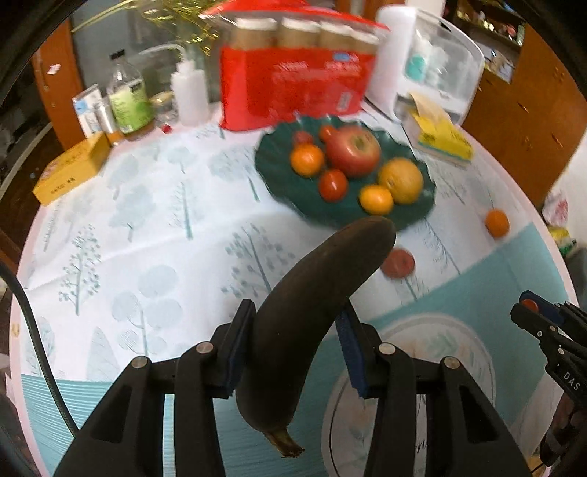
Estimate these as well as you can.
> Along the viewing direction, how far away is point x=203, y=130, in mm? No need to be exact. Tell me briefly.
Depth: 335 millimetres.
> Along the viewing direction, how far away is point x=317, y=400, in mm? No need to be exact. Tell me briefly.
Depth: 145 millimetres.
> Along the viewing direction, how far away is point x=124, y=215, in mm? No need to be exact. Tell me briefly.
Depth: 228 millimetres.
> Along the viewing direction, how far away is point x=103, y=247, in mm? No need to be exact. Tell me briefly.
Depth: 202 millimetres.
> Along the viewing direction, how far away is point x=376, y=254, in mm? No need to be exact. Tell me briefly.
Depth: 117 millimetres.
